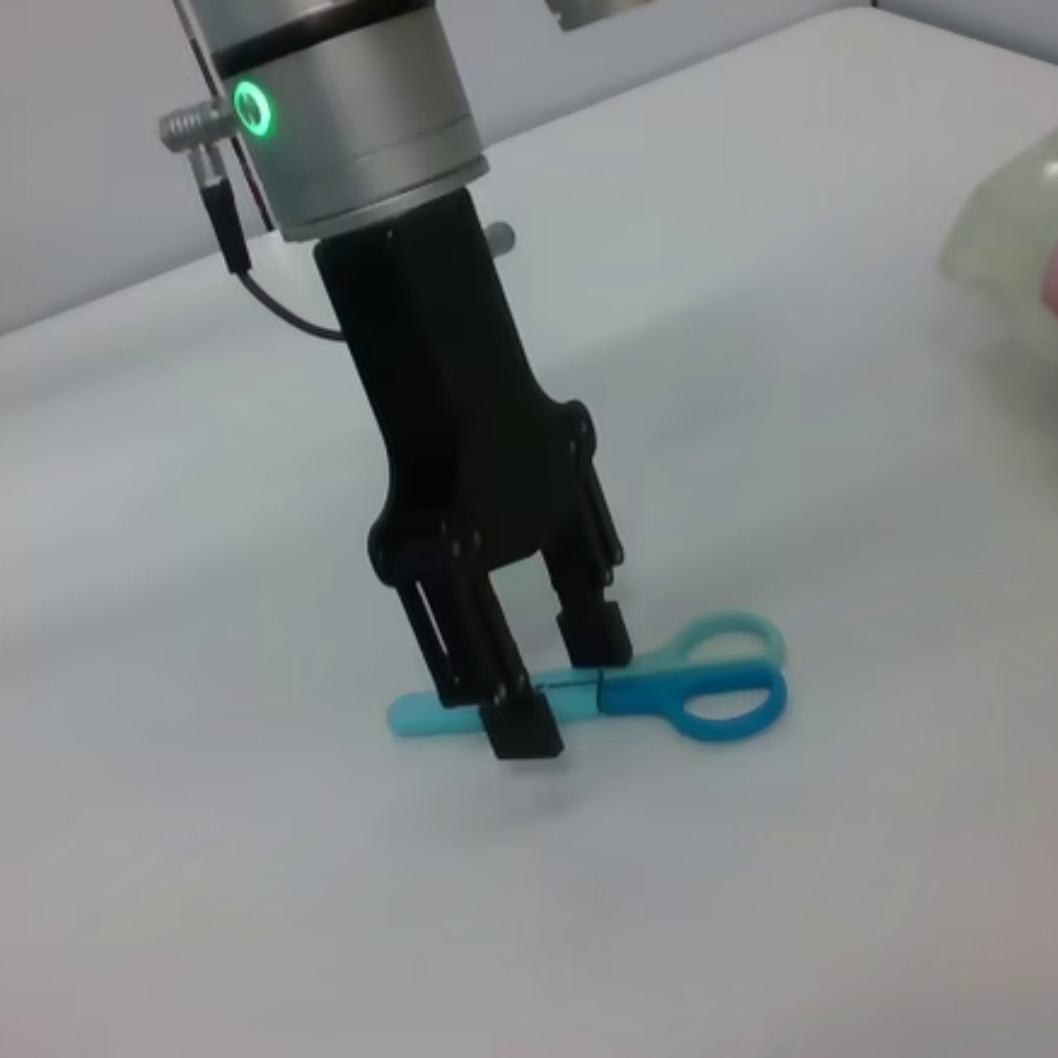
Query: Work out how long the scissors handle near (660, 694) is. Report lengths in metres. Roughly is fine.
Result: That's around 0.05 metres.
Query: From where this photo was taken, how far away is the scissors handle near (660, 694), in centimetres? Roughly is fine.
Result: The camera is 43 centimetres from the scissors handle near (660, 694).
